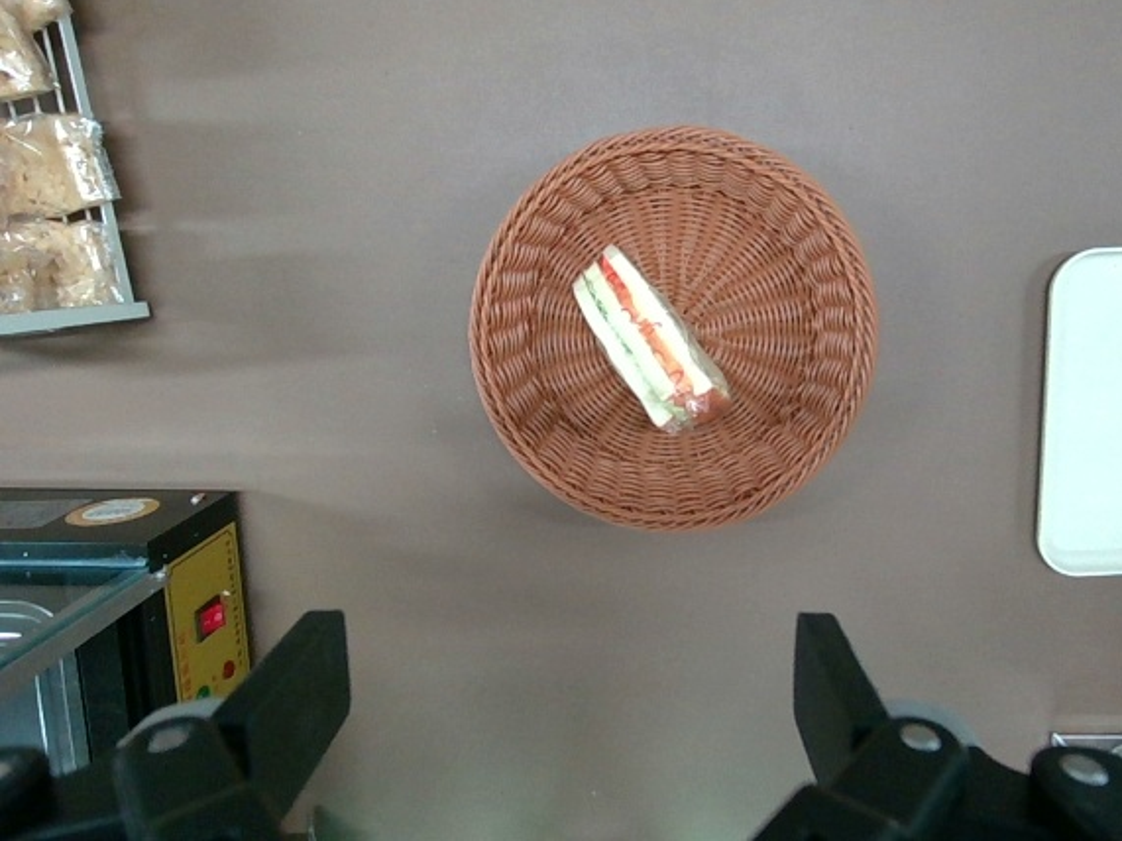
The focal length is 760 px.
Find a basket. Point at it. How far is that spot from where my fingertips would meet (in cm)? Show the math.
Where the fingertips would meet: at (577, 623), depth: about 16.3 cm
Basket: at (785, 407), depth: about 59.3 cm
Ahead = object depth - fingertip depth = 59.3 - 16.3 = 43.0 cm
Right of the fingertips: about 12.9 cm
Down from the fingertips: about -3.1 cm
Straight-line distance = sqrt(ahead^2 + right^2 + down^2) = sqrt(43.0^2 + 12.9^2 + (-3.1)^2) = 45.0 cm
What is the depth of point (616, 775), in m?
0.67
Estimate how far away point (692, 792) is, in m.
0.68
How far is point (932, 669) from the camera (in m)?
0.65
